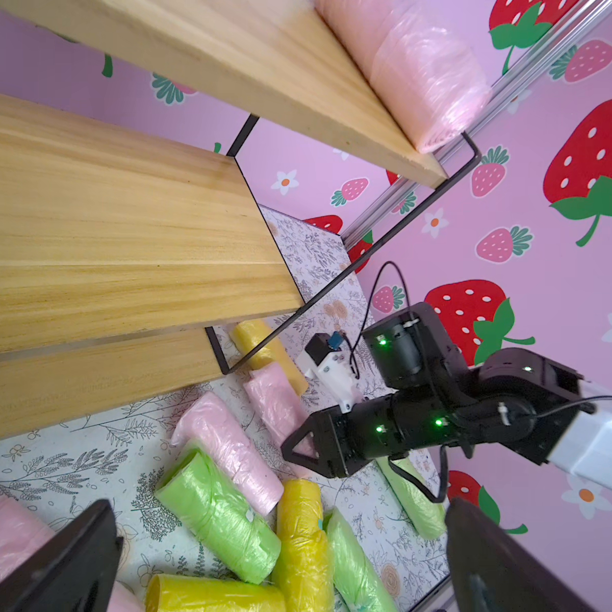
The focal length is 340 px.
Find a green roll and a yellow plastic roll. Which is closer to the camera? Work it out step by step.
Green roll: at (196, 491), depth ≈ 32.8 cm
Yellow plastic roll: at (254, 330), depth ≈ 47.9 cm
Depths: 32.8 < 47.9
Closer: green roll
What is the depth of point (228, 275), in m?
0.313
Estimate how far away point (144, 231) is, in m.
0.277
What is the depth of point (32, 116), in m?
0.264
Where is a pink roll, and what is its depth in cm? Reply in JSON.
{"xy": [420, 69], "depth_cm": 20.7}
